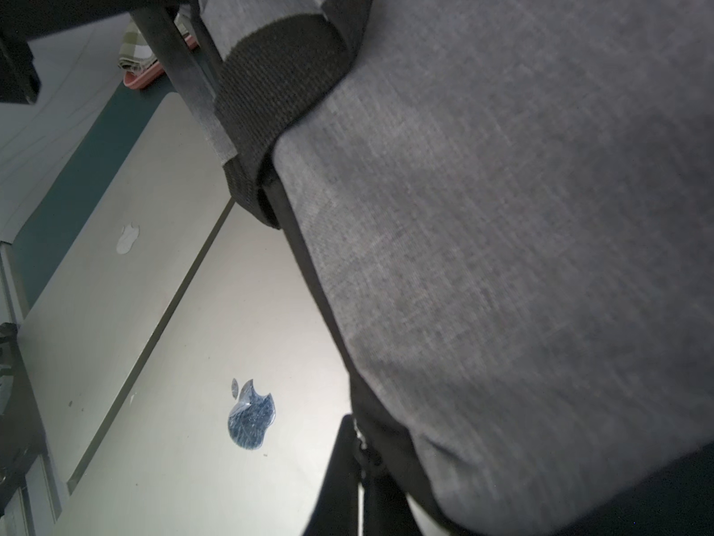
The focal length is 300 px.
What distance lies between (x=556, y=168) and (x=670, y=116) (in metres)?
0.026

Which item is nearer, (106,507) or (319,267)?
(319,267)

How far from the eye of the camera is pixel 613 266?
0.205 ft

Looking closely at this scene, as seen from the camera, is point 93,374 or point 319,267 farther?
point 93,374

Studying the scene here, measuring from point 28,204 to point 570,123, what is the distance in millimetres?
684

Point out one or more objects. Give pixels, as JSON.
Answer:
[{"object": "black zip", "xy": [312, 288]}]

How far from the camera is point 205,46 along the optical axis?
0.120 m

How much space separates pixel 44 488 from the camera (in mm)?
233

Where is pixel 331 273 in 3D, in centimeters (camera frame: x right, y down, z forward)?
(-0.6, 0.1, 7.4)

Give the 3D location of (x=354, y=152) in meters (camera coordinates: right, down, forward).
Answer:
(-0.001, -0.028, 0.079)

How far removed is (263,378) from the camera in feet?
0.583

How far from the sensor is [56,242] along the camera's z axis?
38.5 cm

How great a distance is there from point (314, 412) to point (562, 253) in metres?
0.137

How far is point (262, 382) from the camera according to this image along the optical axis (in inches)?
6.99

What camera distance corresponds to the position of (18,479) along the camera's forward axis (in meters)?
0.247

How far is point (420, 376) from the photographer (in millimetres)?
65

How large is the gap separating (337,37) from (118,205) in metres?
0.354

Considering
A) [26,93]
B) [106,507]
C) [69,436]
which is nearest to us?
[26,93]
